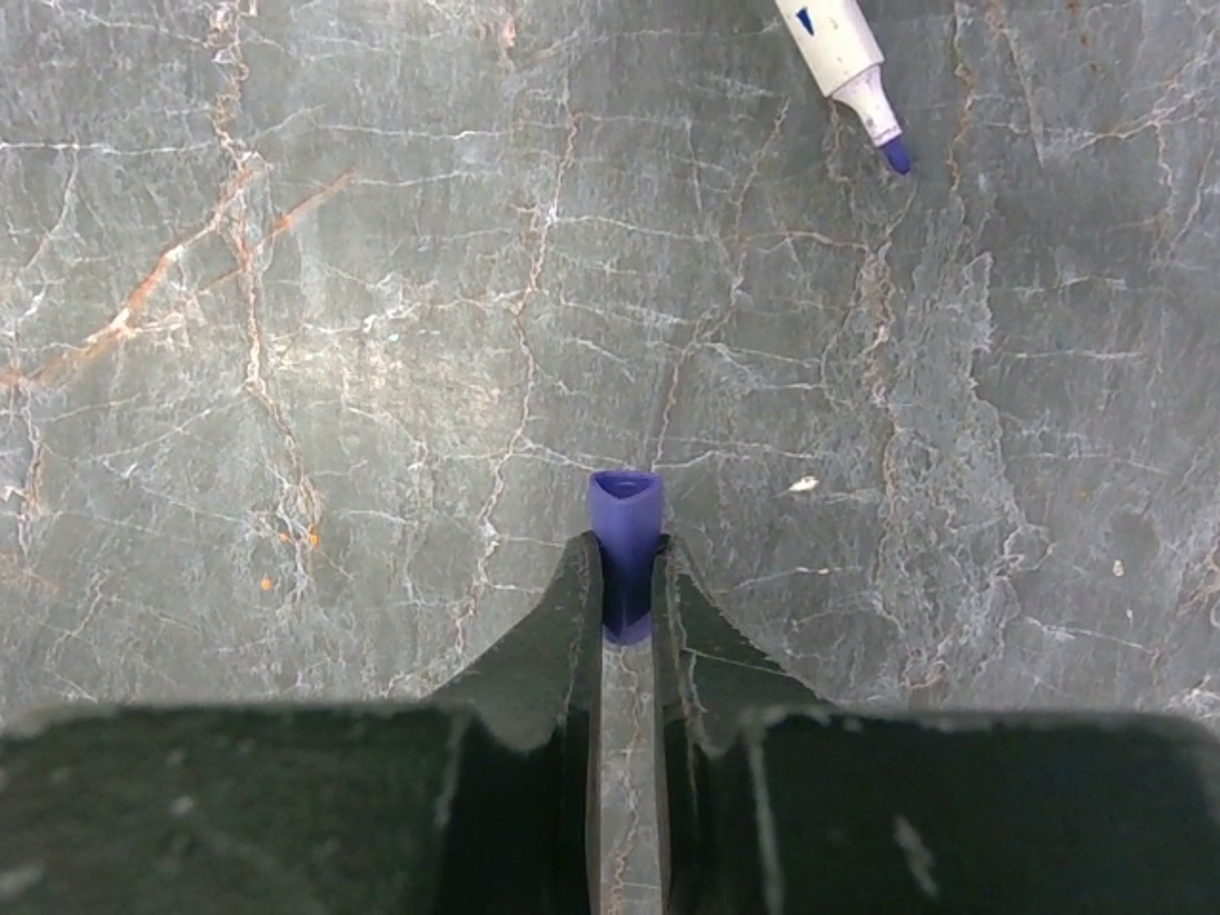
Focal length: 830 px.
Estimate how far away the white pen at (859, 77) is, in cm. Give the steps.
True size ≈ 1.1 cm
Edges: (825, 95), (879, 67)
Size in pixels = sqrt((879 - 825)^2 + (95 - 67)^2) = 61 px
Depth = focal length * true size / size in pixels = 830 * 1.1 / 61 = 15.0 cm
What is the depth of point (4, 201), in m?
0.163
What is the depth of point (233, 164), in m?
0.162
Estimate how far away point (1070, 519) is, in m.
0.182
